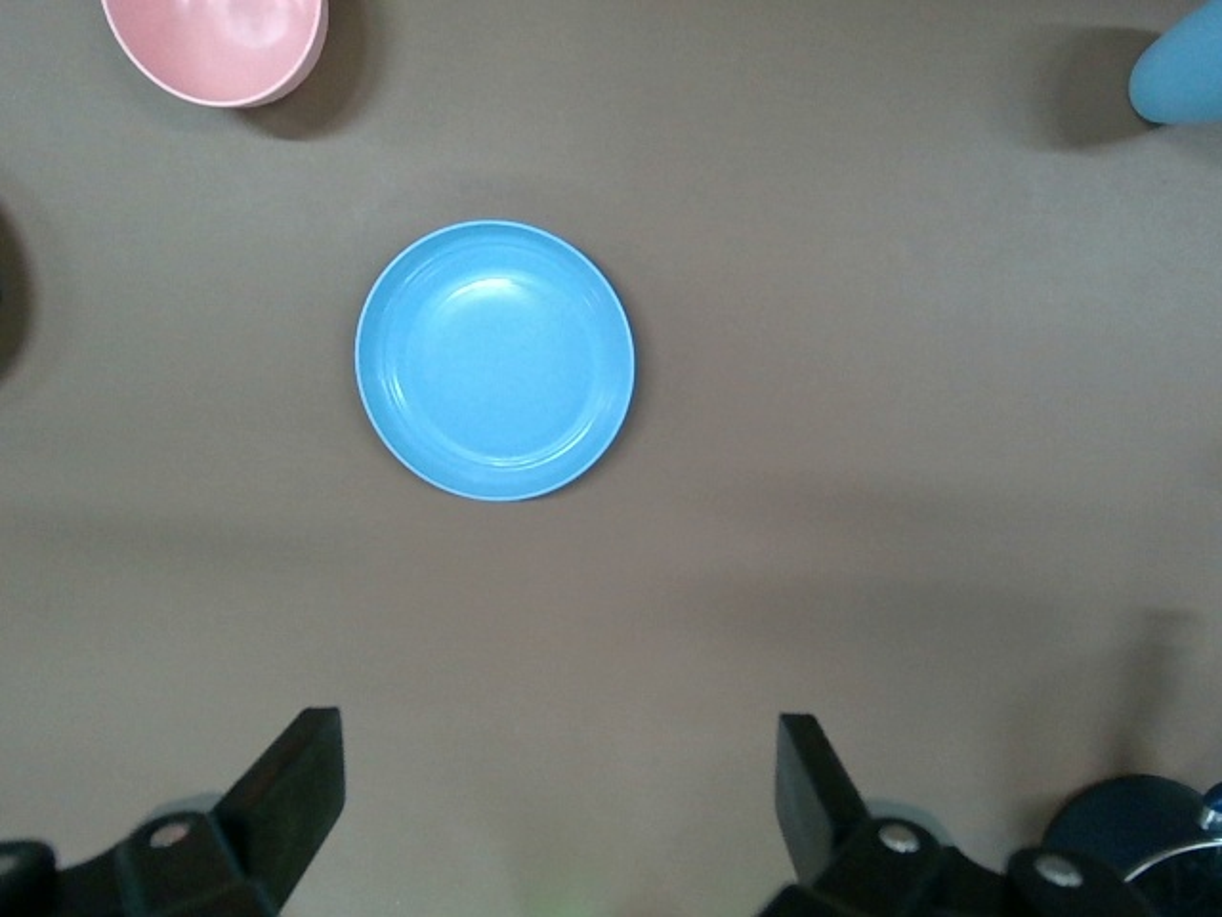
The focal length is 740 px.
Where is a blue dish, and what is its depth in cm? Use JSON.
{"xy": [493, 360], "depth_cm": 54.3}
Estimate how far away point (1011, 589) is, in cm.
58.0
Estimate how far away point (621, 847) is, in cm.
63.4
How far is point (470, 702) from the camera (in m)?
0.606
